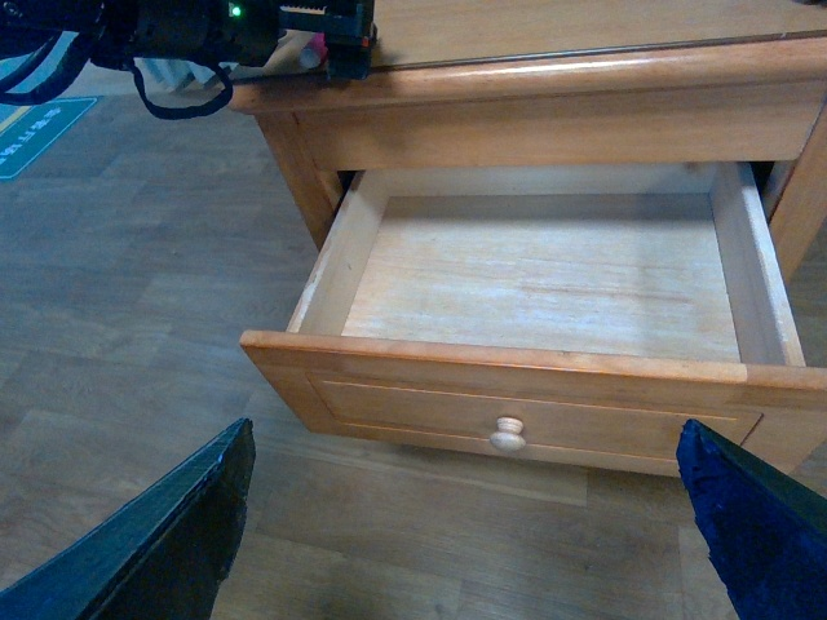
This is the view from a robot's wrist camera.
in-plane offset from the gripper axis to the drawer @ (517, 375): right by 5cm, then down by 12cm
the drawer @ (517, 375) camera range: 31cm
